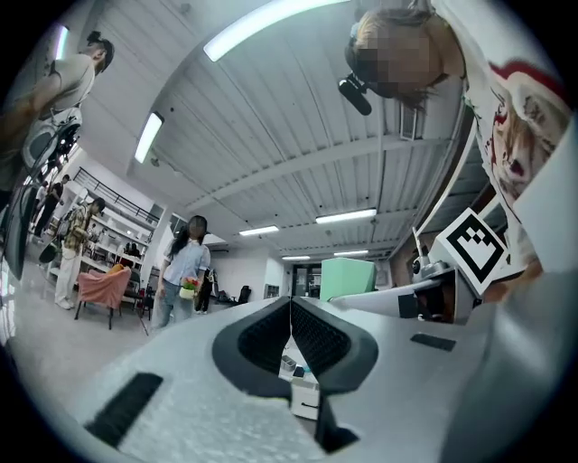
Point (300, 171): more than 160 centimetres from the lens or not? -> Yep
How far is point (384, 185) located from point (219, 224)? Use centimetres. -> I get 508.7 centimetres.
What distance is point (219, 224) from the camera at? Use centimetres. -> 464.9 centimetres.
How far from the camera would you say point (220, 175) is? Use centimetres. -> 260.3 centimetres.
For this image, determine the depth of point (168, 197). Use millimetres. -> The depth is 3307 millimetres.
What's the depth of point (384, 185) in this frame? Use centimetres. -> Close to 246.8 centimetres.
